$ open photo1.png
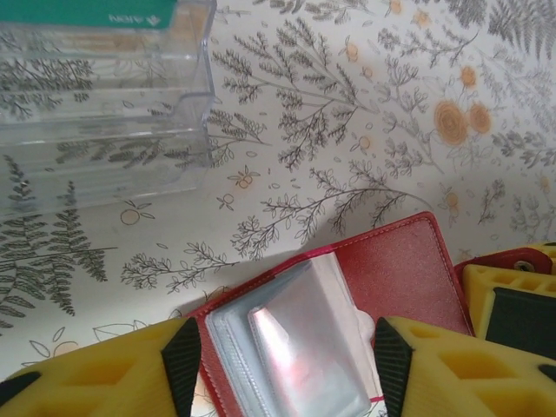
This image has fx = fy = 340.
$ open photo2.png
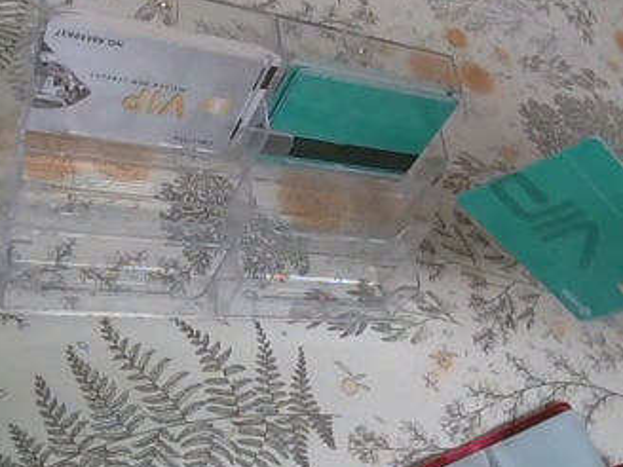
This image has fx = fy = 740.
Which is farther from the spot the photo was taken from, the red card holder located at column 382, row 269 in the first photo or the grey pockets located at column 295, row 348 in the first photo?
Farther: the red card holder
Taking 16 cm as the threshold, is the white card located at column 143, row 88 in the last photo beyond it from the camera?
yes
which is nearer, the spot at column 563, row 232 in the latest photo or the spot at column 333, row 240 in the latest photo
Should be the spot at column 563, row 232 in the latest photo.
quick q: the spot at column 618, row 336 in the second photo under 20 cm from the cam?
no
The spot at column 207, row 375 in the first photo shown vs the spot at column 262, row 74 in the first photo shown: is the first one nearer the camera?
yes
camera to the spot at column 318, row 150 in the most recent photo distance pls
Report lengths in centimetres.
34.0 cm.
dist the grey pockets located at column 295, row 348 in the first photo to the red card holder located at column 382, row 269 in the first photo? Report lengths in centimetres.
6.7 cm
